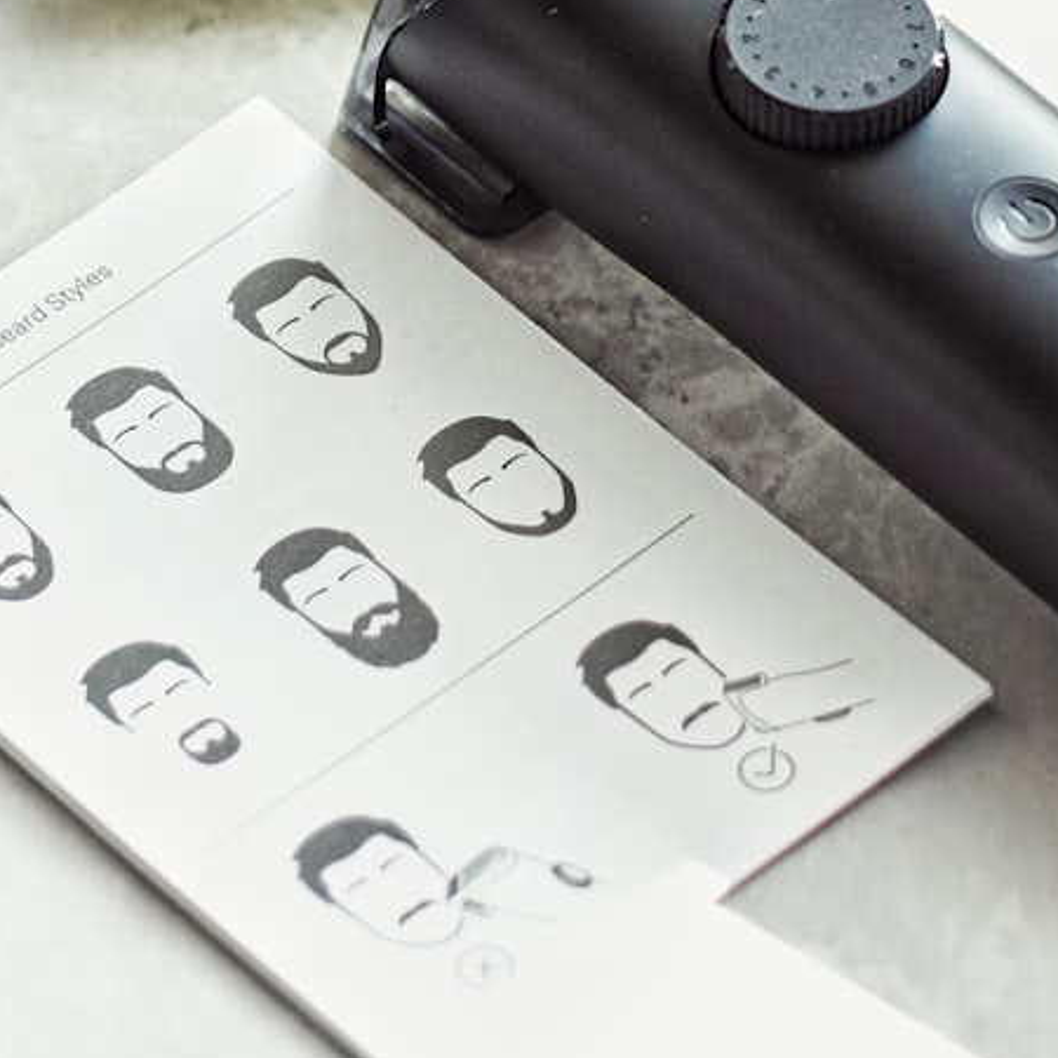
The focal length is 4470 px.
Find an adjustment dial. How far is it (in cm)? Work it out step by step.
Location: (828, 52)
Edge pixels: (711, 50), (946, 55)
Apparent size = sqrt((946 - 711)**2 + (55 - 50)**2) = 235 px
Physical size ~ 2.4 cm
Distance = focal length * physical size / apparent size = 4470 * 2.4 / 235 = 45.7 cm
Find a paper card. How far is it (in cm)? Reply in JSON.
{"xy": [337, 584], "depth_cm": 45.7}
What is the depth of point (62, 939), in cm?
43.5
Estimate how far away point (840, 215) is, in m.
0.45
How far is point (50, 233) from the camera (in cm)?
48.9
